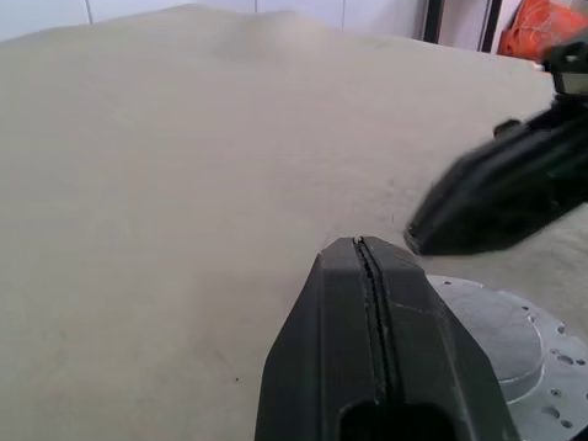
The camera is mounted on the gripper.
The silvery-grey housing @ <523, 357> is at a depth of 13.0 cm.
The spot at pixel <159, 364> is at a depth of 16.7 cm.
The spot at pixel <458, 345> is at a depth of 6.6 cm.
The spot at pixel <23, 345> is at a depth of 17.1 cm.
